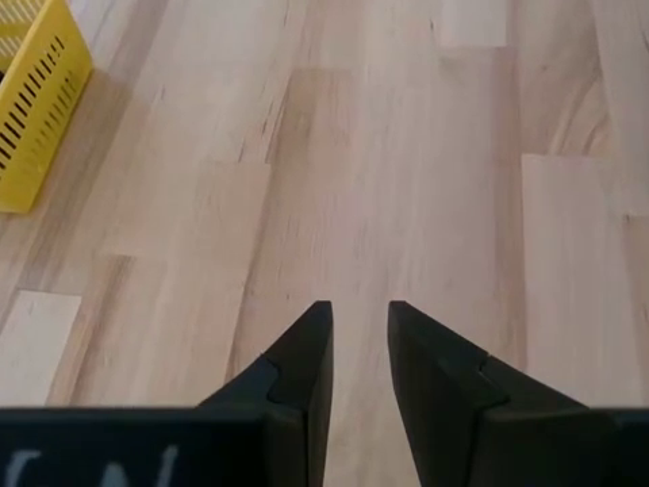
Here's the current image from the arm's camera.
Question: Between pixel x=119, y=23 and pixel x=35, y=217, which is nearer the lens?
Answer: I'd say pixel x=35, y=217.

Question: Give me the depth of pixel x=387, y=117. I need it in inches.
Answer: About 10 inches from the camera.

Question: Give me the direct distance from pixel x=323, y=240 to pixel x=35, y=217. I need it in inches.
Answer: It's about 7 inches.

